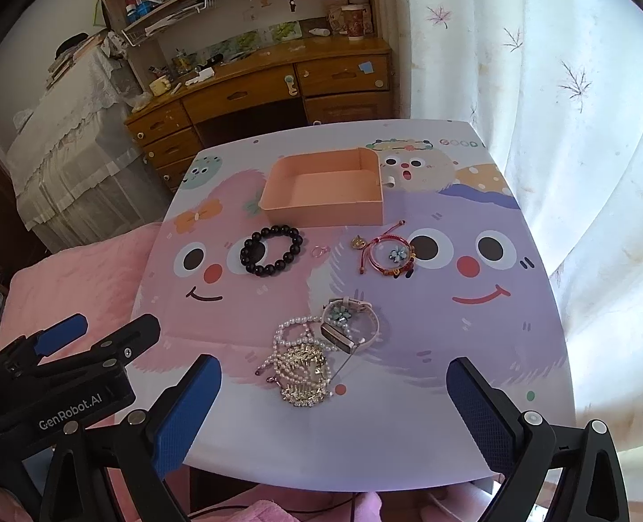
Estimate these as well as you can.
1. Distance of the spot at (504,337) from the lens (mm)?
270 millimeters
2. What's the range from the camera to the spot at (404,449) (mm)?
230 millimeters
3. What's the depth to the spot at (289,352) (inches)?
12.2 inches
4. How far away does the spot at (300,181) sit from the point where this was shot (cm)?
47.0 centimeters
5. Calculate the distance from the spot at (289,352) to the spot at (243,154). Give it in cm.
45.6 centimeters
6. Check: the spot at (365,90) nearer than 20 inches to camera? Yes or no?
no
